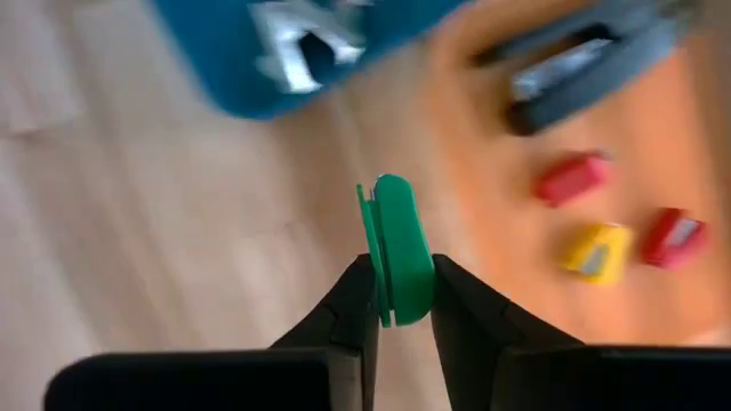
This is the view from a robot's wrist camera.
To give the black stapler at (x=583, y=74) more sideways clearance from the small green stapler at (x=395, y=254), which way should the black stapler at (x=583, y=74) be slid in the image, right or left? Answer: right
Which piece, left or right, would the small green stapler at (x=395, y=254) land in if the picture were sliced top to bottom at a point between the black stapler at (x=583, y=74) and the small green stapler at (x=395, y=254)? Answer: left
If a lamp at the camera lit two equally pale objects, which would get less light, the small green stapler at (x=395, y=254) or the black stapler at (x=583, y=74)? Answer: the black stapler
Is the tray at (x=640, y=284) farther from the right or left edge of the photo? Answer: left
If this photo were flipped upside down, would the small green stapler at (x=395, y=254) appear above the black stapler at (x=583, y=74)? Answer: yes
